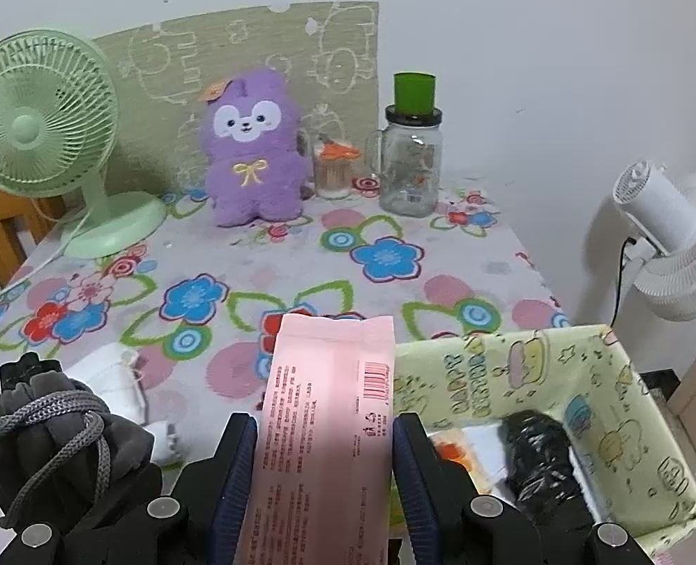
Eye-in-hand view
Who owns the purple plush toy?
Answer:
Can't tell from the photo
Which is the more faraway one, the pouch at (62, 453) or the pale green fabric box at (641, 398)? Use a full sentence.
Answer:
Seen from the camera, of the pouch at (62, 453) and the pale green fabric box at (641, 398) the further one is the pale green fabric box.
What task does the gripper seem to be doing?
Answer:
It seems to be moving a pink packet, perhaps into or out of the storage bin.
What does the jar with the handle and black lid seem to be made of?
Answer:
Clear glass or plastic
